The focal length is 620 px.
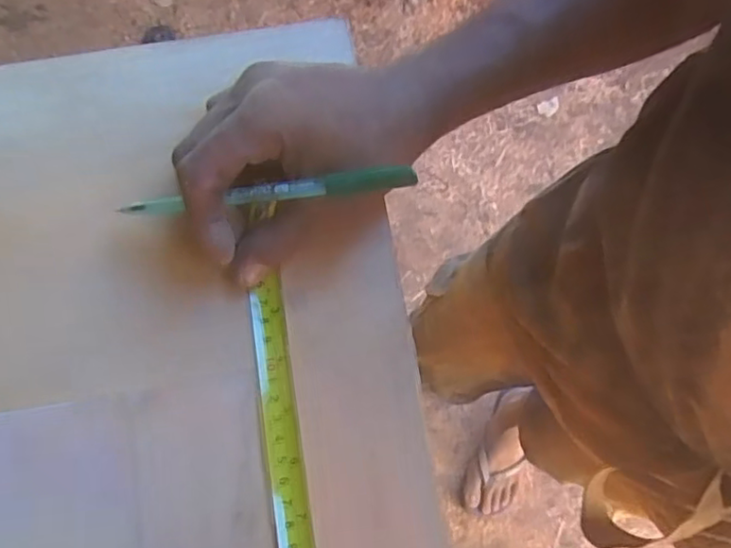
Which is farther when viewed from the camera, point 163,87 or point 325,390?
point 163,87

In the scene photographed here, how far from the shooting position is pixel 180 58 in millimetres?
355

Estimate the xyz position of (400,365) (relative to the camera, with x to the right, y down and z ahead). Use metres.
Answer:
(0.018, 0.047, 0.318)

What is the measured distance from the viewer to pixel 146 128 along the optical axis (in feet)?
1.123

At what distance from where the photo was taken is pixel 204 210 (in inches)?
10.92

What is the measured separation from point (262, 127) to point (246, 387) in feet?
0.419

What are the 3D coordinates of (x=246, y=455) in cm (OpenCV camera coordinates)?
(-5.8, 8.8, 29.8)

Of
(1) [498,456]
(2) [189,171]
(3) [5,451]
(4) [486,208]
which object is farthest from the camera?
(4) [486,208]

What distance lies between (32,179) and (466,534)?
1.128m

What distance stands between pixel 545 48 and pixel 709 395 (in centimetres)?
19.4

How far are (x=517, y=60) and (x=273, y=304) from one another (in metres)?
0.174

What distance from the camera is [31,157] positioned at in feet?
1.103

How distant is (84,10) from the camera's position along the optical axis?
1629mm

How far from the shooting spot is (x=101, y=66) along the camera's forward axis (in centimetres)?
35.1

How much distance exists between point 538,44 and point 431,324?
0.456 meters

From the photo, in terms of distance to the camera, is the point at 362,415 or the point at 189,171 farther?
the point at 362,415

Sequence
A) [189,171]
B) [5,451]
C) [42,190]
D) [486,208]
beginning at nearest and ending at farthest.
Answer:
[189,171] → [5,451] → [42,190] → [486,208]

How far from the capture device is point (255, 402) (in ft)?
0.998

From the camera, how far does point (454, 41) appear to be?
31.1 cm

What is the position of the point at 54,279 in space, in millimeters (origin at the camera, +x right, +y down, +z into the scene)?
(-162, 3, 318)

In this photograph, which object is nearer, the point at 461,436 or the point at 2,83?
the point at 2,83

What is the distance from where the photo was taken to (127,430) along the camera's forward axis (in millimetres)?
299

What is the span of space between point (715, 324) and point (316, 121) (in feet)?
0.665
